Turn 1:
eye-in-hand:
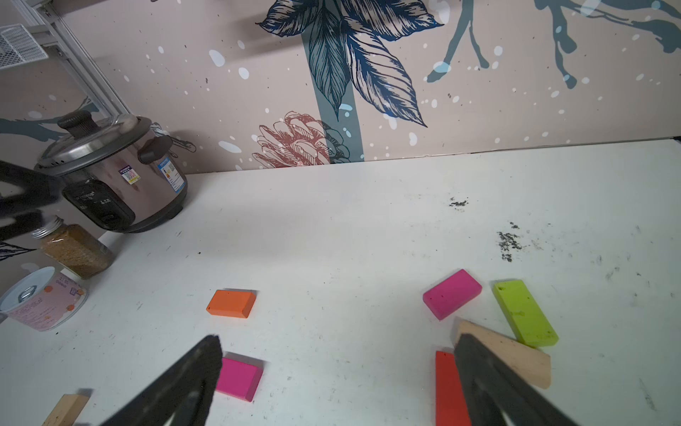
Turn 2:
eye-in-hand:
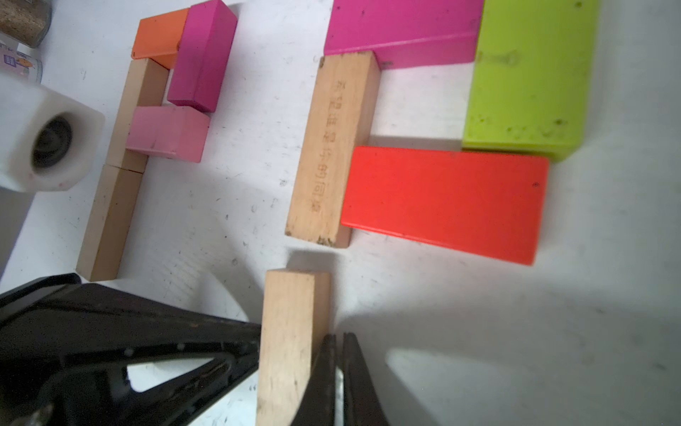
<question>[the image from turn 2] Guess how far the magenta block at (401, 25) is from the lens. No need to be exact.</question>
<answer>~0.09 meters.</answer>
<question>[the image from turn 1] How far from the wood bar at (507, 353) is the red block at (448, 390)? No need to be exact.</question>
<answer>~0.07 meters.</answer>
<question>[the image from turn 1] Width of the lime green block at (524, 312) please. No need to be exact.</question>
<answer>~0.04 meters.</answer>
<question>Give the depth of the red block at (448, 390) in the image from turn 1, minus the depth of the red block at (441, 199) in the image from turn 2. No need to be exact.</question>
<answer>0.13 meters.</answer>
